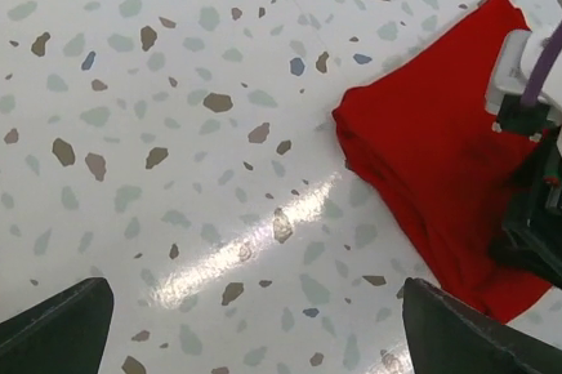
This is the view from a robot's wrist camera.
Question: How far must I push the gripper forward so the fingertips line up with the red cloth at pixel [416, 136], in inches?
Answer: 8.7 inches

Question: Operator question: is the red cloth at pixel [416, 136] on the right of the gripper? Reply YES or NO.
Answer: YES

